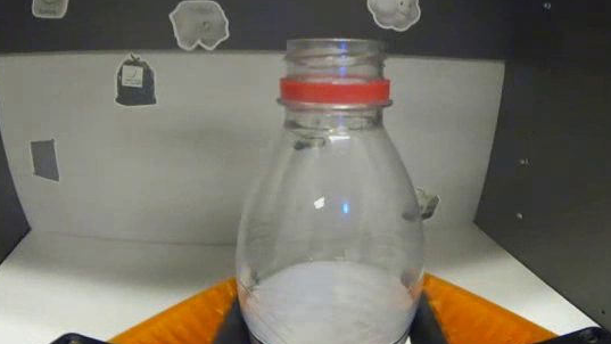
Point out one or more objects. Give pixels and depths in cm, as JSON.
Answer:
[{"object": "shelf", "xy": [93, 277], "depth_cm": 27.7}, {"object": "upright bottle", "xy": [330, 231], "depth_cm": 9.2}]

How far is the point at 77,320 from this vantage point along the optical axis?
0.22 metres

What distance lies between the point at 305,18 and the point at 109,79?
0.547 feet

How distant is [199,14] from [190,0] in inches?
0.55

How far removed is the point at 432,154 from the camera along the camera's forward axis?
0.34 metres

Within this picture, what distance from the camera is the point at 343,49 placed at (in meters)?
0.08

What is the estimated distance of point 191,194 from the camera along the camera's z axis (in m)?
0.32

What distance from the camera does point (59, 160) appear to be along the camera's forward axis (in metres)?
0.28

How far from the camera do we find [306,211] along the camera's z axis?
9.2cm

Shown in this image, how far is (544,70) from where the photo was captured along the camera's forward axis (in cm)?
25.1

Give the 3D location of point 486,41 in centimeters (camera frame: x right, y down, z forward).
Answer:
(16.8, -13.0, 28.6)

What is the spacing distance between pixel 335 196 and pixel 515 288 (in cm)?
28.6

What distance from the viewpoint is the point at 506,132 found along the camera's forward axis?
1.041ft

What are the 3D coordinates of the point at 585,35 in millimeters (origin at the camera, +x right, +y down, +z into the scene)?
(211, -103, 195)

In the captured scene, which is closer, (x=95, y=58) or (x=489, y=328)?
(x=489, y=328)

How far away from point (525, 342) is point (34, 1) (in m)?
0.37

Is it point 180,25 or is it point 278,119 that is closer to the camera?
point 180,25

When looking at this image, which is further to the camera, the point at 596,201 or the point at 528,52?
the point at 528,52
